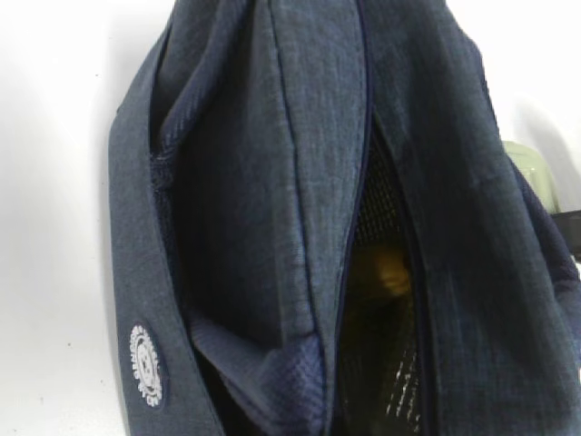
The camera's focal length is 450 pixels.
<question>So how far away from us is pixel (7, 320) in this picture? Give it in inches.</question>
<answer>8.4 inches</answer>
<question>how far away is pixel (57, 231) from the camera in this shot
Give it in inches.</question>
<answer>9.0 inches</answer>
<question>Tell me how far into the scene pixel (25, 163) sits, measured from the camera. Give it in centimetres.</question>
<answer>23.1 centimetres</answer>
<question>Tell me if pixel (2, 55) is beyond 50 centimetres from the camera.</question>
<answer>no</answer>
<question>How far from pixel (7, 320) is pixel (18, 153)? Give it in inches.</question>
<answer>3.3 inches</answer>
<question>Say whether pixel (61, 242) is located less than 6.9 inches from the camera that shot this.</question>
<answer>no</answer>
